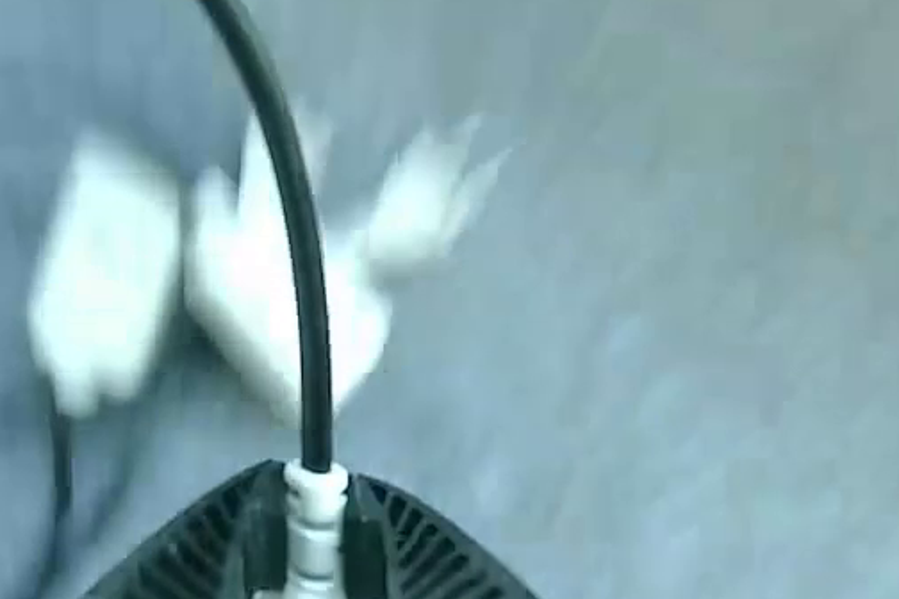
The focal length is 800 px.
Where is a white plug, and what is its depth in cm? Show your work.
Location: (102, 298)
Edges: (65, 413), (147, 160)
Apparent size = sqrt((147 - 65)**2 + (413 - 160)**2) = 266 px
Real size ~ 7.0 cm
Distance from the camera = focal length * real size / apparent size = 800 * 7.0 / 266 = 21.1 cm
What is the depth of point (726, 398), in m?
0.233
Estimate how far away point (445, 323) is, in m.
0.224
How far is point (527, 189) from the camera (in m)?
0.230
